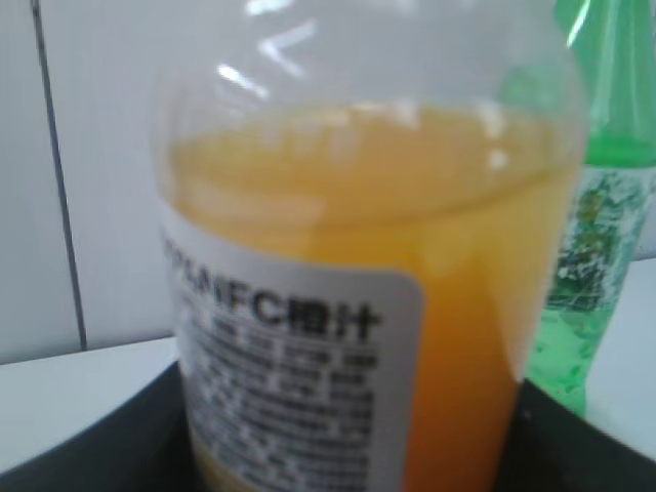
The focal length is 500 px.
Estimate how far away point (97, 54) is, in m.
0.258
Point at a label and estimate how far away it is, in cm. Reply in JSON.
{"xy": [613, 197], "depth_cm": 18.8}
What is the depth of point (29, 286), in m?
0.296
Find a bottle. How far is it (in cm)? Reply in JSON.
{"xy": [629, 130], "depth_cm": 19.0}
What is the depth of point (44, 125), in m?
0.264
